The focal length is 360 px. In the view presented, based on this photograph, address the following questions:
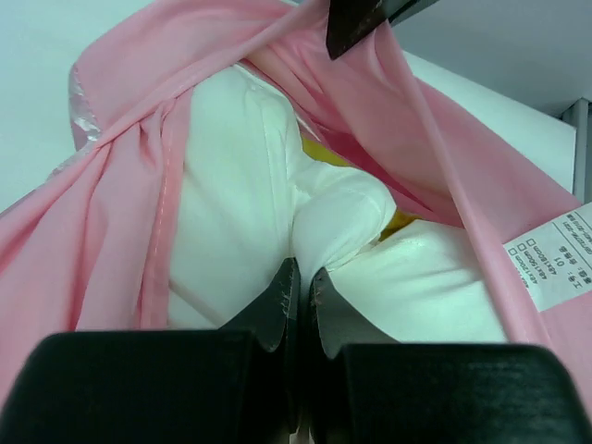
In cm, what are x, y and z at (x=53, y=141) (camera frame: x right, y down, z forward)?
(-21.4, -7.0, 30.8)

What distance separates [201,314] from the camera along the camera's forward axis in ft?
0.474

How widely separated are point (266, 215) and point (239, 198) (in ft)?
0.045

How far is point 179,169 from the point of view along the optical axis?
0.149 metres

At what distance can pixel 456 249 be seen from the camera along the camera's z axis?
0.469 feet

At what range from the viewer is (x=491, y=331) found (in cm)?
13.6

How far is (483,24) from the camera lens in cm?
42.8

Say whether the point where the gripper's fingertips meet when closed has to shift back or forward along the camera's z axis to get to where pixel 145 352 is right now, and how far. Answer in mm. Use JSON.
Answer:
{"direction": "back", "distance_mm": 116}

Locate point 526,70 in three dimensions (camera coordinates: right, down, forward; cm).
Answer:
(28.6, -19.2, 45.2)

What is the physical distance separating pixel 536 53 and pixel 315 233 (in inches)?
18.30

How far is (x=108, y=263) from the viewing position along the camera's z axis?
15.1 cm

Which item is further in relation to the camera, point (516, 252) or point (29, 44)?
point (29, 44)

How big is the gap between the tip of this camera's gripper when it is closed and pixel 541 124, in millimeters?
418

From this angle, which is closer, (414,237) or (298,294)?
(298,294)

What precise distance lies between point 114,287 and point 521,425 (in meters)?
0.154

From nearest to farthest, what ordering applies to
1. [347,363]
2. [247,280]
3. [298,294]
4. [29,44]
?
1. [347,363]
2. [298,294]
3. [247,280]
4. [29,44]

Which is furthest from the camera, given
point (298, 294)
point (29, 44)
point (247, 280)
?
point (29, 44)

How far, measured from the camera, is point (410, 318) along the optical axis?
134 mm

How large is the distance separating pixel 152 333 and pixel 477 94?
481 mm

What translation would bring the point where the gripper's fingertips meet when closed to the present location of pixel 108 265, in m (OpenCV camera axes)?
(-0.081, -0.001, 0.001)

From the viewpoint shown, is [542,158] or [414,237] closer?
[414,237]

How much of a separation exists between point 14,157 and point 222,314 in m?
0.274

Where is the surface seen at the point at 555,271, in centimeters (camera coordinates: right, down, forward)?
(9.9, 1.9, 13.9)

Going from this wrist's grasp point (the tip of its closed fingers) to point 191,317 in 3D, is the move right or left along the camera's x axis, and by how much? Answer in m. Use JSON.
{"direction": "left", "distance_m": 0.045}

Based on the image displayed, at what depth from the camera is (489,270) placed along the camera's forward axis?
0.452ft

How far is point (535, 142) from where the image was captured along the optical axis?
0.409 m

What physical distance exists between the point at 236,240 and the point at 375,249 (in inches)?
2.12
